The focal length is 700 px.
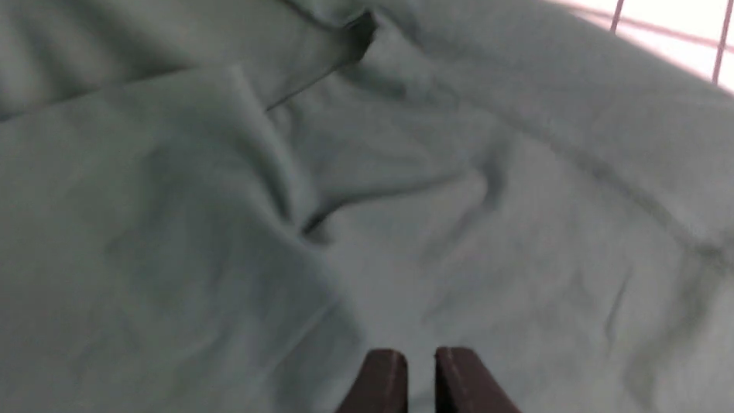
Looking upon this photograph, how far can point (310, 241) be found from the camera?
0.964 feet

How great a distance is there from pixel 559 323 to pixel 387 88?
126mm

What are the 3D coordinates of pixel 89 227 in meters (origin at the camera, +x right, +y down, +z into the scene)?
(-0.116, 0.009, 0.300)

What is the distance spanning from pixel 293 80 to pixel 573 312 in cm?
15.9

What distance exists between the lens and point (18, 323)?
288mm

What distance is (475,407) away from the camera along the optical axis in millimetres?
91

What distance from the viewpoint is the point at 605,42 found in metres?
0.320

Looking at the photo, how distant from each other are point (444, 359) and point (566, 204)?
20.0cm

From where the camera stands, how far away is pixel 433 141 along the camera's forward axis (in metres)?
0.307

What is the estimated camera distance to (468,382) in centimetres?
9.9

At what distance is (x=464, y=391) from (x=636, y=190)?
22.5 cm

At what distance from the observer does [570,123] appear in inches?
12.09

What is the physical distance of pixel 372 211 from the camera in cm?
29.7

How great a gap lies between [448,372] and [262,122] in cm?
22.6

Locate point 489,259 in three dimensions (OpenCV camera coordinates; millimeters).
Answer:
(51, 22, 287)

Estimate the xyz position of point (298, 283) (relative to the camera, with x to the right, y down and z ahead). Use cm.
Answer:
(-2.8, 3.1, 28.9)

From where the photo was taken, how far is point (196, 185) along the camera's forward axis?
304 millimetres

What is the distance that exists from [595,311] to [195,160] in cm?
17.9
